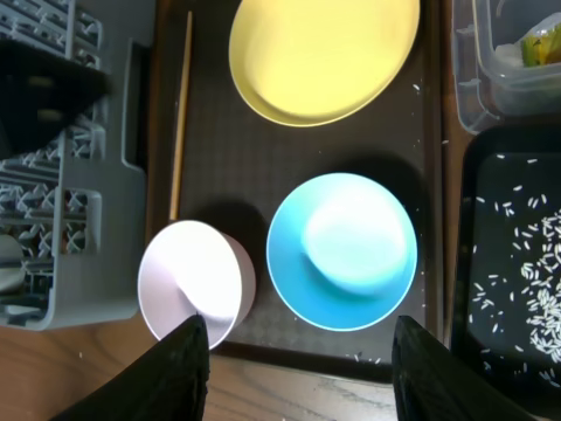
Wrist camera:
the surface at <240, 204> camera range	38.8 cm
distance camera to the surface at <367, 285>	31.7 cm
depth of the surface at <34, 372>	50.9 cm
